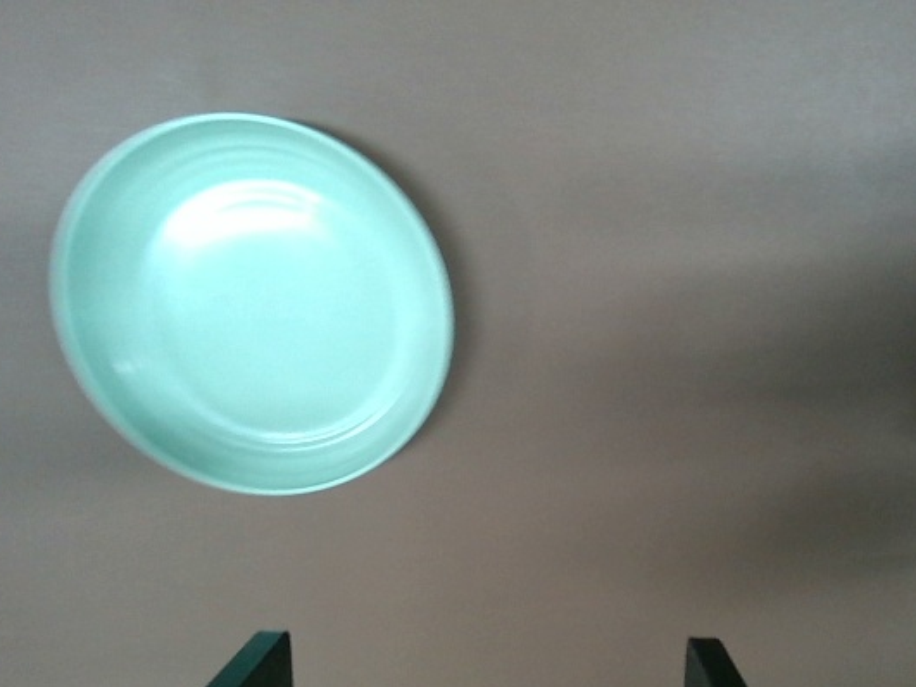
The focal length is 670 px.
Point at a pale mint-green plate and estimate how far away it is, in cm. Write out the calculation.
Position in the image: (252, 306)
Edge pixels: (52, 303), (451, 303)
Apparent span = 451 - 52 = 399 px
Actual span ≈ 19.9 cm
Depth = focal length * actual span / apparent span = 670 * 19.9 / 399 = 33.4 cm
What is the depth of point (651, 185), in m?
0.358
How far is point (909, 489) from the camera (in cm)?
43.5
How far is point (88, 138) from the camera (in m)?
0.334
